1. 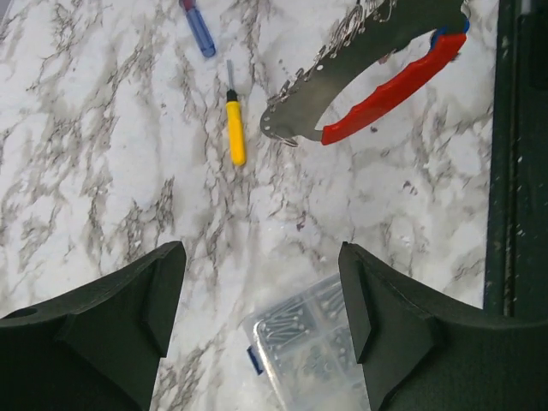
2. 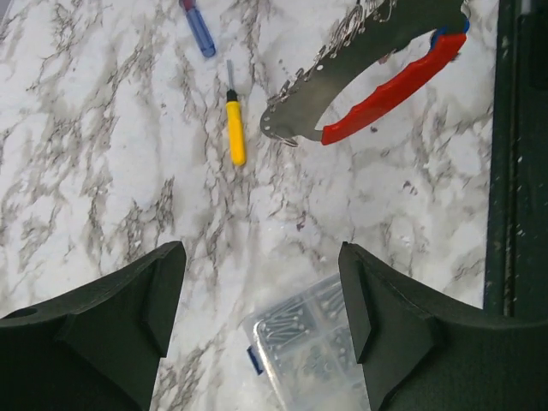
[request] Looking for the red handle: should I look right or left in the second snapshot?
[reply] Right.
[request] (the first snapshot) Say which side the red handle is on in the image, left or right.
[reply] Right.
